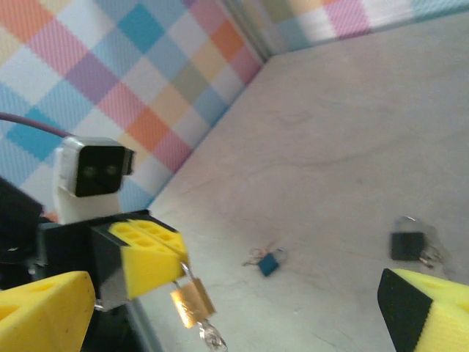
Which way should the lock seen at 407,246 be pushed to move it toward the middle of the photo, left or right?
Left.
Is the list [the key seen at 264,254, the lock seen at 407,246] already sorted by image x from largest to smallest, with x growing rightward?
No.
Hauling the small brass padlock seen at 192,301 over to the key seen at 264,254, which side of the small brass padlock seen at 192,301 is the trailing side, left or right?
Left.
